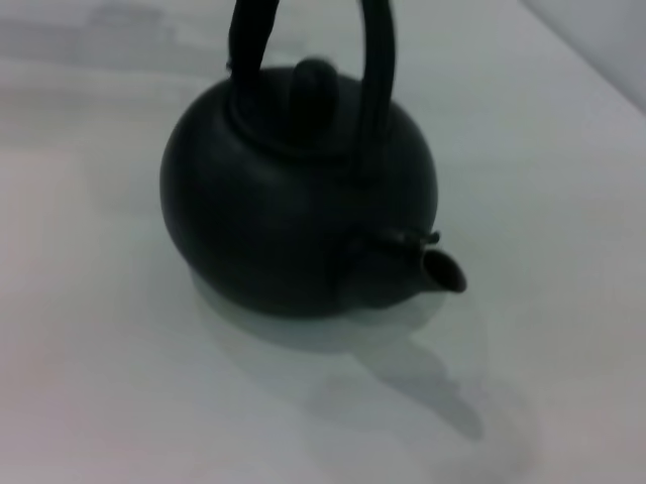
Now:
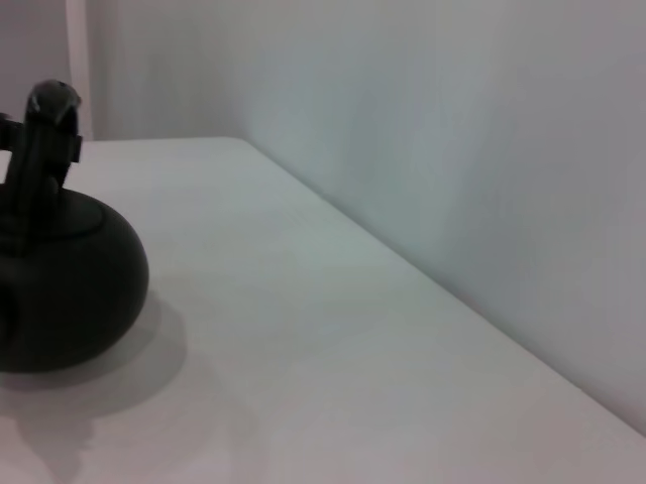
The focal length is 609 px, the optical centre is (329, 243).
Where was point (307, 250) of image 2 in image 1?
[558, 125]
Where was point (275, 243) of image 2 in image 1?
[517, 109]
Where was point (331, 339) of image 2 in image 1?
[593, 251]
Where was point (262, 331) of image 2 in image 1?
[505, 224]
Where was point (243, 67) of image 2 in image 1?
out of view
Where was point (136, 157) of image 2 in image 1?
out of view
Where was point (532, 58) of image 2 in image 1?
out of view
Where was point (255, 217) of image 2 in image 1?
[493, 71]
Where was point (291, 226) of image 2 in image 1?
[537, 89]
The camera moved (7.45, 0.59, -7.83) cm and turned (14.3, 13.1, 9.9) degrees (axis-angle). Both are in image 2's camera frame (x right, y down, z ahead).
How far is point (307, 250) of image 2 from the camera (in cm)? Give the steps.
Same point in image 1: (558, 125)
Lens distortion: small
Without the rotation = (558, 125) rotated by (-14.3, -13.1, -9.9) degrees = (397, 257)
Parallax in x = 397 - 307 = 90 px
Pixels from centre = 397 - 329 = 68 px
Depth = (focal length * move right - pixels from centre * move ahead) / parallax = (609 * 7.45 - 68 * (-7.83)) / 90 = (4537.05 - (-532.44)) / 90 = 5069.49 / 90 = 56.3 cm
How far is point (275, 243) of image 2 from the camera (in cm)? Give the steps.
Same point in image 1: (517, 109)
Lens distortion: small
Without the rotation = (517, 109) rotated by (-14.3, -13.1, -9.9) degrees = (358, 249)
Parallax in x = 358 - 275 = 83 px
Pixels from centre = 358 - 329 = 29 px
Depth = (focal length * move right - pixels from centre * move ahead) / parallax = (609 * 7.45 - 29 * (-7.83)) / 83 = (4537.05 - (-227.07)) / 83 = 4764.12 / 83 = 57.4 cm
